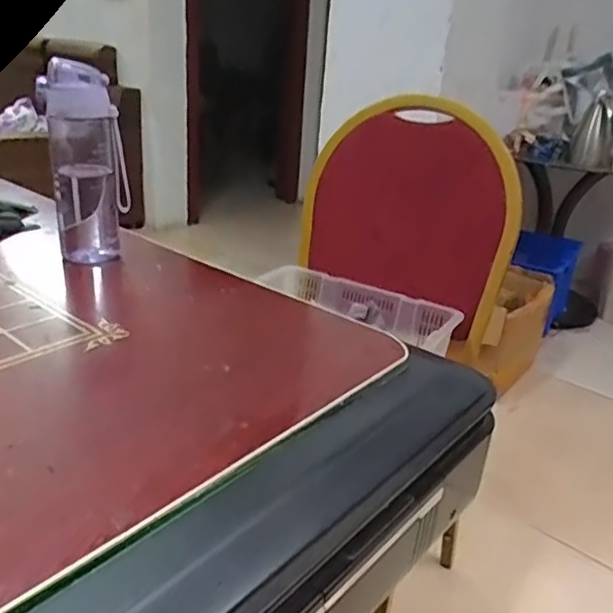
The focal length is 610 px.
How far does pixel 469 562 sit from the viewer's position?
1386mm

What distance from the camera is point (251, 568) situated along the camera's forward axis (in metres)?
0.343

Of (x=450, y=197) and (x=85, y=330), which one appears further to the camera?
(x=450, y=197)

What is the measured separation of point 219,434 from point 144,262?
376 mm

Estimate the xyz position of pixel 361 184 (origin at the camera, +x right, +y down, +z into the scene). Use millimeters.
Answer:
(127, -279, 1387)

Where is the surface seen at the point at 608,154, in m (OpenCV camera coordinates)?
(1.170, -0.588, 2.350)

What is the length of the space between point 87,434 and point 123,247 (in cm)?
39.1

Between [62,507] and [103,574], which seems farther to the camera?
[62,507]

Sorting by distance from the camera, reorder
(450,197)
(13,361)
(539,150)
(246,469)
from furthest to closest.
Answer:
(539,150), (450,197), (13,361), (246,469)

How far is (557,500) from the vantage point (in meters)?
1.584

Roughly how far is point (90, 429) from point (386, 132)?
0.933 meters

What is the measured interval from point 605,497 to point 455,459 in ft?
4.622

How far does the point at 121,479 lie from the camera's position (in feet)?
1.252

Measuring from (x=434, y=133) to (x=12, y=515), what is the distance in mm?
937

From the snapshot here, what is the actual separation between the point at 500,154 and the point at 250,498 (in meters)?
0.865

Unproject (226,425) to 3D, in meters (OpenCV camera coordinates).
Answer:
(-0.057, 0.086, 0.436)

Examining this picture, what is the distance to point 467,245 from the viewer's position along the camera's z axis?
1.325m

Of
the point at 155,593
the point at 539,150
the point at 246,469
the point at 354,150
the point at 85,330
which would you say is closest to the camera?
the point at 155,593

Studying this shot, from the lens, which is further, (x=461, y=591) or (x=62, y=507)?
(x=461, y=591)

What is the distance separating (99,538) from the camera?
34.0 cm

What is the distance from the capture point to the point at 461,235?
1.302 m

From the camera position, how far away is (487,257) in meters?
1.329

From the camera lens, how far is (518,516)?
1.498 meters
